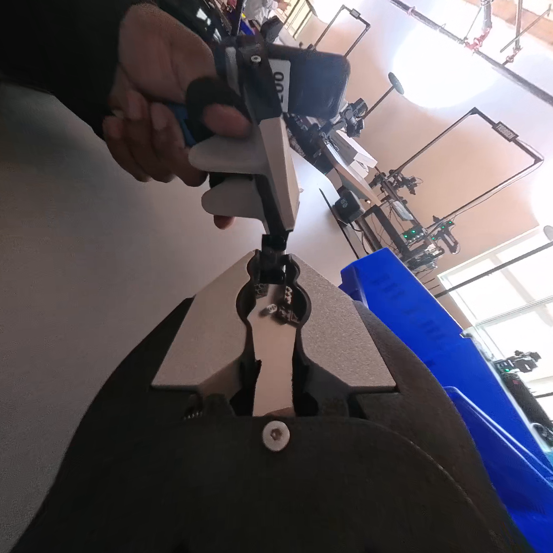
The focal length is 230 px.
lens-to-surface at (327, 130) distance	1.35 meters
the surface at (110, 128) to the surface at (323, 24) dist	6.34 meters
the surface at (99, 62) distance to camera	0.16 meters
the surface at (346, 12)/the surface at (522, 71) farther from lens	the surface at (346, 12)
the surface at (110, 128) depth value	0.16 meters
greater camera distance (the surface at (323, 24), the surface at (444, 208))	the surface at (323, 24)
